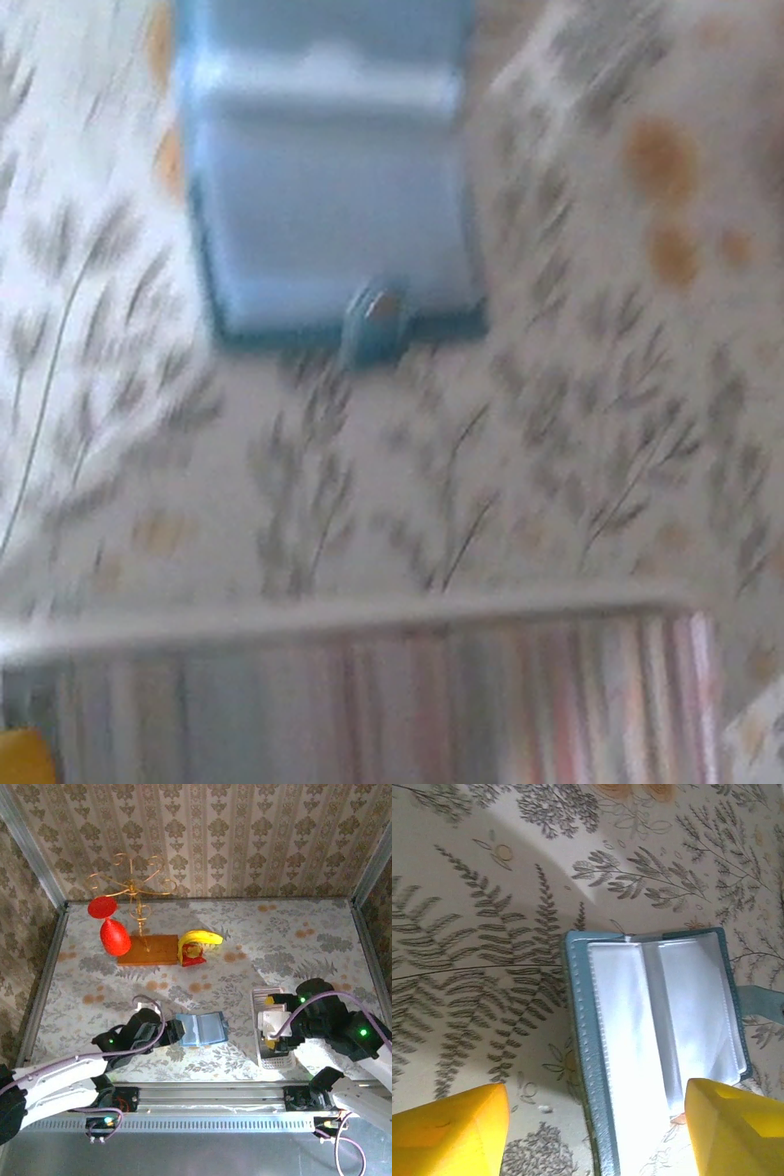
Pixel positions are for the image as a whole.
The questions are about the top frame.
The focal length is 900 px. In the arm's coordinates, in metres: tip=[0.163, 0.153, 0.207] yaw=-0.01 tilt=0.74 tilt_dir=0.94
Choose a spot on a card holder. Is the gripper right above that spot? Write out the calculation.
Card holder: pixel (321, 151)
Spot straight below the gripper: (160, 649)
Error right in the picture ≈ 0.058 m
Error up in the picture ≈ 0.161 m
Picture right, in the arm's axes = (cos(yaw), sin(yaw)) = (cos(-0.01), sin(-0.01)) = (1.000, -0.010)
Picture up, in the arm's axes = (-sin(yaw), cos(yaw)) = (0.010, 1.000)
Move = error right × picture right + error up × picture up = 0.058 × (1.000, -0.010) + 0.161 × (0.010, 1.000) = (0.060, 0.160) m
Goal = tip + move = (0.163, 0.153) + (0.060, 0.160) = (0.223, 0.313) m
Distance to move = √(0.060² + 0.160²) = 0.171 m
Lined up (within 0.02 m)? 0.171 ≥ 0.02, so no
